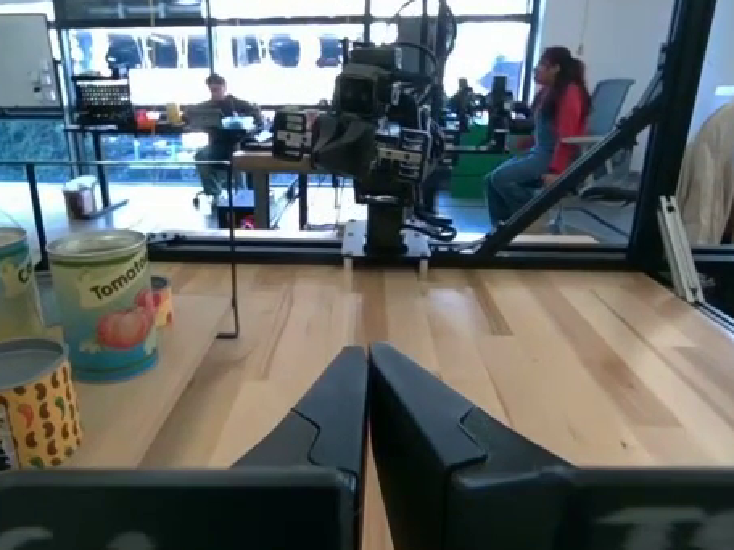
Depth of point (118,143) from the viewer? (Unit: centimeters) Around 400.2 centimeters.
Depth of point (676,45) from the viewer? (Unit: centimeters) Around 66.4 centimeters.
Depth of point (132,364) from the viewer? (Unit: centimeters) Around 36.7 centimeters.
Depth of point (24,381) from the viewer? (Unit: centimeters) Around 25.7 centimeters.
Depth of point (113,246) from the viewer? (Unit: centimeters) Around 34.4 centimeters.
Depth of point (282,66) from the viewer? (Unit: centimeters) Around 368.2 centimeters.
